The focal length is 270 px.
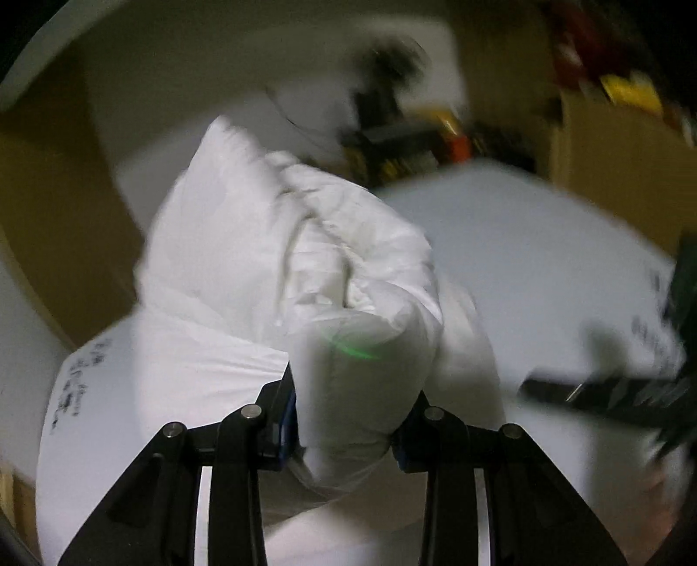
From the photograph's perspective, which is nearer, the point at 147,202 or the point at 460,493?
the point at 460,493

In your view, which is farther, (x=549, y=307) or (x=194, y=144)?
(x=194, y=144)

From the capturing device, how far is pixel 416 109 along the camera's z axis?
5.153ft

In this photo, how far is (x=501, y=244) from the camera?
317 millimetres

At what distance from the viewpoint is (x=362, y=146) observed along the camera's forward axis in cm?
127.2

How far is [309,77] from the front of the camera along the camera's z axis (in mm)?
1256

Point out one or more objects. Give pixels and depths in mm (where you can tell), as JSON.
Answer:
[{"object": "white tabletop", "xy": [523, 244], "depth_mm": 304}, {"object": "white padded garment", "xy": [262, 244]}]

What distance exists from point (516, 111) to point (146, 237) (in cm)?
269.2

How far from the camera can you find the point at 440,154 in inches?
54.56

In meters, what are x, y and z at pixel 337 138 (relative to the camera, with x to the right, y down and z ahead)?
(-0.042, -0.995, 1.545)

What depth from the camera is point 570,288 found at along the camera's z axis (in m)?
0.222

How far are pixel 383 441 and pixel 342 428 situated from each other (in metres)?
0.016

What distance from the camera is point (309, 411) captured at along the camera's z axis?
0.244 ft

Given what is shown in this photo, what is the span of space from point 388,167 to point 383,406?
4.861 feet

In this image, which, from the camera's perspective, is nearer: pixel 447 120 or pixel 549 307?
pixel 549 307

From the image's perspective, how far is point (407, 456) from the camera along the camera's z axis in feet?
0.214

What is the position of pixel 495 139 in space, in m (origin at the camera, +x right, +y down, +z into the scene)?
(1.001, -1.004, 1.366)

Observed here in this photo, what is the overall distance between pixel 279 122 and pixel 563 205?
5.094 feet
